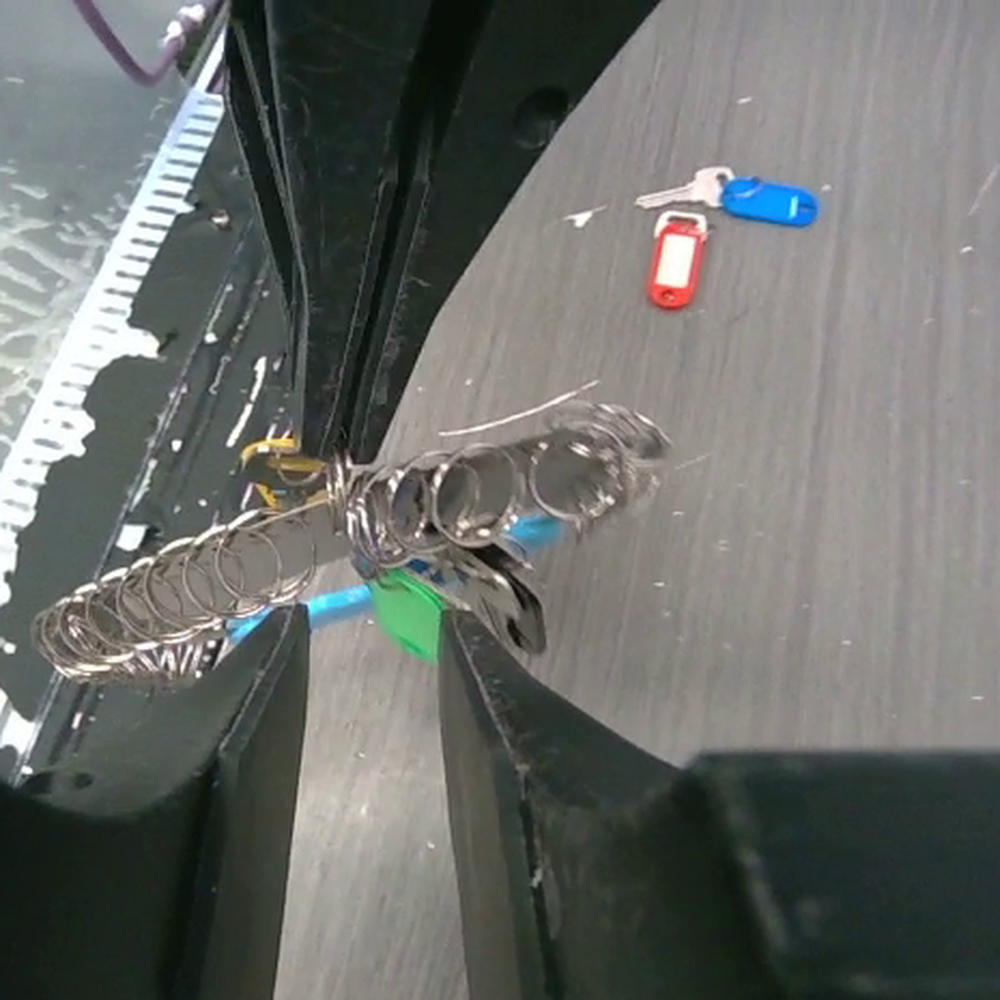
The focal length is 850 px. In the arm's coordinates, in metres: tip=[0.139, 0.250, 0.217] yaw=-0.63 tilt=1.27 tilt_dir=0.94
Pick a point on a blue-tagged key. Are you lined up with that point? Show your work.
Blue-tagged key: at (751, 198)
Going straight down, the gripper lands at: (381, 770)
Offset right in the image ≈ 0.189 m
Offset up in the image ≈ 0.279 m
Image right, in the arm's axes = (cos(yaw), sin(yaw)) = (cos(-0.63), sin(-0.63)) = (0.808, -0.589)
Image up, in the arm's axes = (-sin(yaw), cos(yaw)) = (0.589, 0.808)
Move = offset right * image right + offset up * image up = 0.189 * (0.808, -0.589) + 0.279 * (0.589, 0.808) = (0.317, 0.114) m
New position = tip + move = (0.139, 0.250) + (0.317, 0.114) = (0.456, 0.364) m
Length of the move = sqrt(0.317^2 + 0.114^2) = 0.337 m
Lined up (within 0.02 m)? 0.337 >= 0.02, so no
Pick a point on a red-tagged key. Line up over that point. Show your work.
Red-tagged key: at (680, 235)
Going straight down, the gripper lands at: (381, 770)
Offset right in the image ≈ 0.149 m
Offset up in the image ≈ 0.255 m
Image right, in the arm's axes = (cos(yaw), sin(yaw)) = (cos(-0.63), sin(-0.63)) = (0.808, -0.589)
Image up, in the arm's axes = (-sin(yaw), cos(yaw)) = (0.589, 0.808)
Move = offset right * image right + offset up * image up = 0.149 * (0.808, -0.589) + 0.255 * (0.589, 0.808) = (0.271, 0.118) m
New position = tip + move = (0.139, 0.250) + (0.271, 0.118) = (0.410, 0.368) m
Length of the move = sqrt(0.271^2 + 0.118^2) = 0.296 m
Lined up before the move (within 0.02 m)? 0.296 >= 0.02, so no
